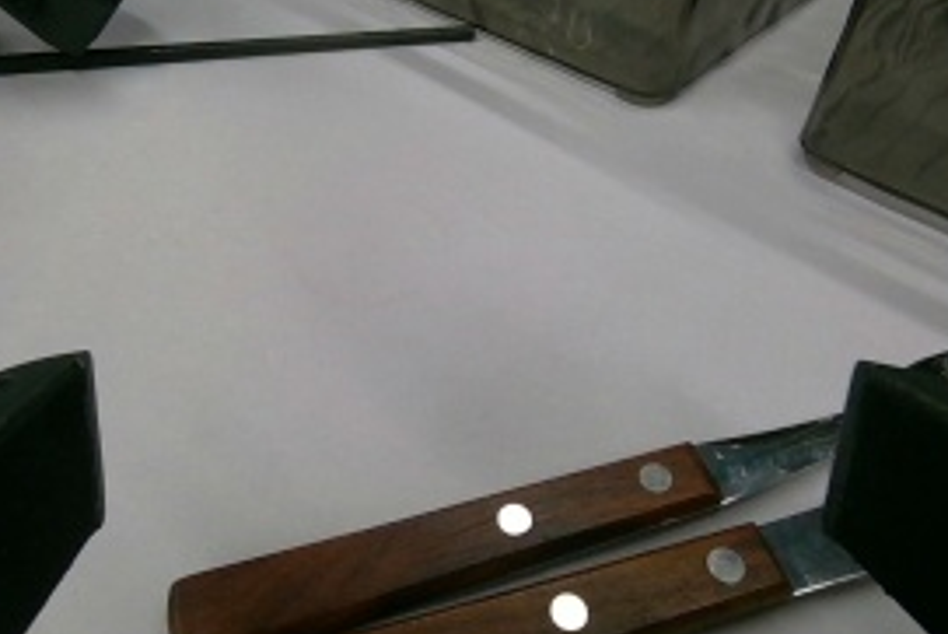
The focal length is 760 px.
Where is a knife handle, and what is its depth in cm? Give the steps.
Location: (253, 607)
Edge pixels: (174, 630), (704, 473)
Apparent size = √((704 − 174)² + (630 − 473)²) = 553 px
True size ≈ 9.5 cm
Distance = focal length × true size / apparent size = 760 × 9.5 / 553 = 13.1 cm
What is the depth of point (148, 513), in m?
0.150
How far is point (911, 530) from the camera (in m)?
0.078
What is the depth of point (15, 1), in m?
0.243
